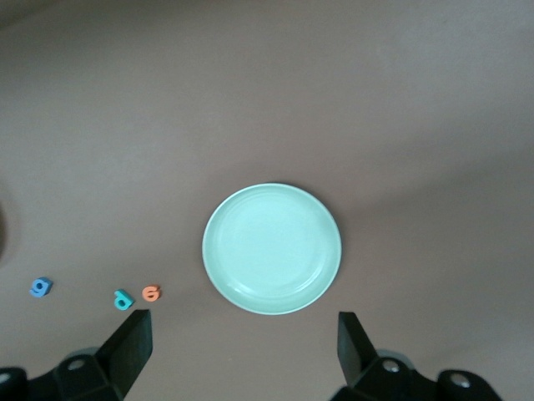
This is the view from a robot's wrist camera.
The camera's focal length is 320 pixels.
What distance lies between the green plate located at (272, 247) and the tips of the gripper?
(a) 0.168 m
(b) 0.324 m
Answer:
b
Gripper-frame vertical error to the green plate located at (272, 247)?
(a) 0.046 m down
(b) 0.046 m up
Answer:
a
